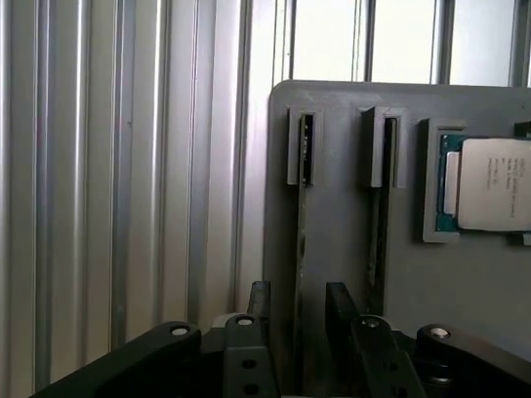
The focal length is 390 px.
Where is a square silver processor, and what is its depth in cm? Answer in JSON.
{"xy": [499, 169], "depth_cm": 17.3}
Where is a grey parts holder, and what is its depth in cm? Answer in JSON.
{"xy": [364, 233], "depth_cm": 19.0}
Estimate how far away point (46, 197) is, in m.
0.20
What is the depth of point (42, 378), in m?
0.20
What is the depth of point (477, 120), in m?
0.19
